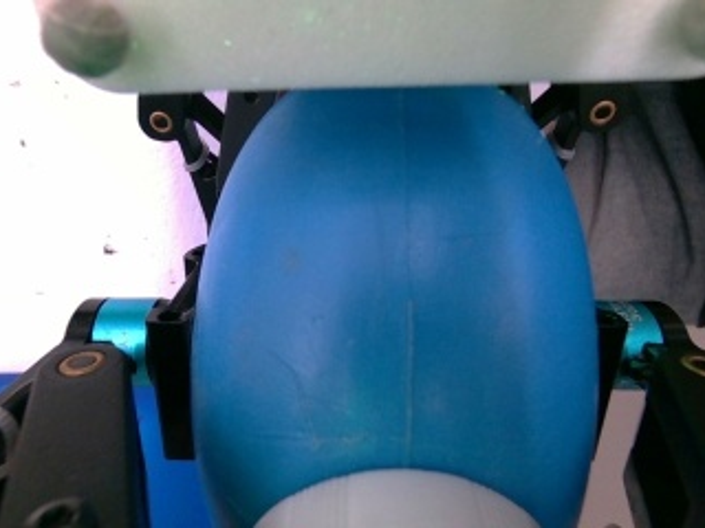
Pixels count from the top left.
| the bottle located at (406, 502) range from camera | 0.06 m. |
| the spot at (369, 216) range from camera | 0.07 m. |
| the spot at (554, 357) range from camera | 0.07 m. |
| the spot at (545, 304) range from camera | 0.07 m. |
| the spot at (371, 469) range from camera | 0.06 m. |
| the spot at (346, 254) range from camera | 0.06 m. |
